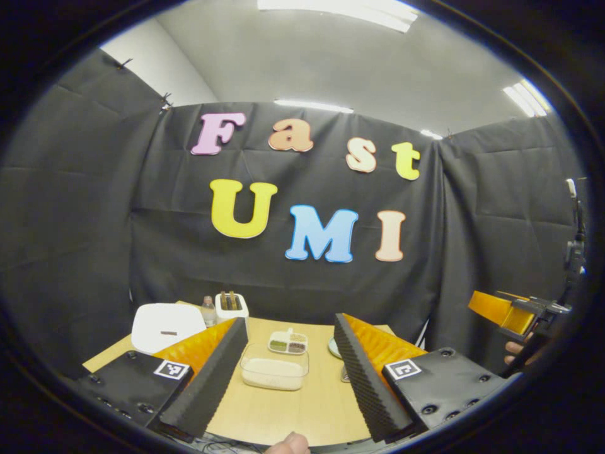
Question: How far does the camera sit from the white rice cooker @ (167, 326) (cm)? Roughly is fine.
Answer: 50 cm.

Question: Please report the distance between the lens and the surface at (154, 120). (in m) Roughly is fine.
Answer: 0.95 m.

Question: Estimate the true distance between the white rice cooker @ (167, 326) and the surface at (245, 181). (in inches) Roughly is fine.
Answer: 35 in.

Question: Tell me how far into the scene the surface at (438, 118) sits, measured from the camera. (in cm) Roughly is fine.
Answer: 218 cm.

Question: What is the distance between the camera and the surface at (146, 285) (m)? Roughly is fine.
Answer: 0.97 m.

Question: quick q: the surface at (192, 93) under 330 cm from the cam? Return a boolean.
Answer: True

